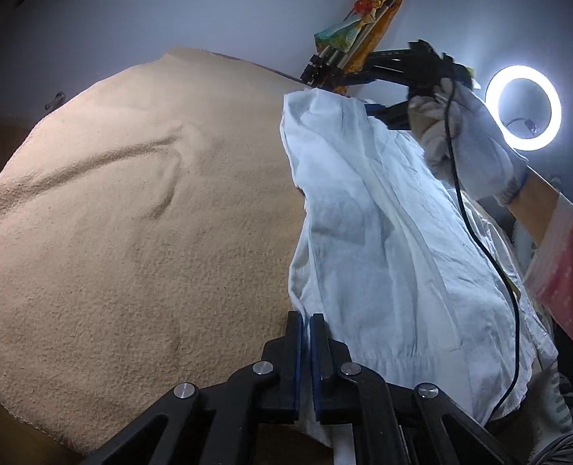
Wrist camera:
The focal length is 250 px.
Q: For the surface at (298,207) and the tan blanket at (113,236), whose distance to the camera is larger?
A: the surface at (298,207)
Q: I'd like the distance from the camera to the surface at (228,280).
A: around 124 millimetres
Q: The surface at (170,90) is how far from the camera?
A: around 228 millimetres
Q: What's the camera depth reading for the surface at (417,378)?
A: around 121 millimetres
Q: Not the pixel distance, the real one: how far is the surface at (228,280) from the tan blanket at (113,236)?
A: around 67 millimetres
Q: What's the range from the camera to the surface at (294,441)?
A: around 84 millimetres
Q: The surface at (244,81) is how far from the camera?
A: around 325 millimetres
